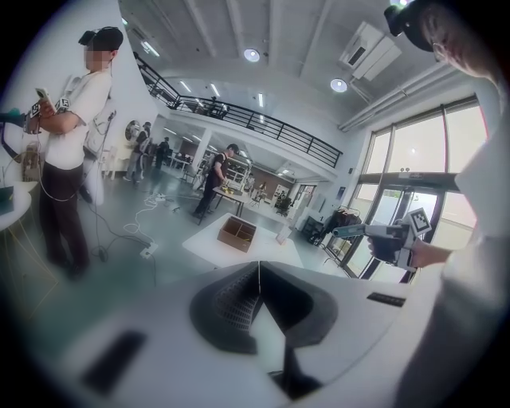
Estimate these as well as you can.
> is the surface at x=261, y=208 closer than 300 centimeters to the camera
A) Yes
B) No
B) No
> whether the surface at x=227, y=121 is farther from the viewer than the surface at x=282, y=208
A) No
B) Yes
A) No
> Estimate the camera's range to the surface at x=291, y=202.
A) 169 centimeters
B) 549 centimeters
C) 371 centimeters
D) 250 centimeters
B) 549 centimeters
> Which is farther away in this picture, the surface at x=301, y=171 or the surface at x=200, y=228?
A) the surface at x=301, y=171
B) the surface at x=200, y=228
A) the surface at x=301, y=171
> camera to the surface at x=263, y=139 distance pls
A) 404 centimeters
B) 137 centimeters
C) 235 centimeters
A) 404 centimeters
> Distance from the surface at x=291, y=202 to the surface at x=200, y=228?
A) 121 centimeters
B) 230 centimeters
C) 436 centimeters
C) 436 centimeters
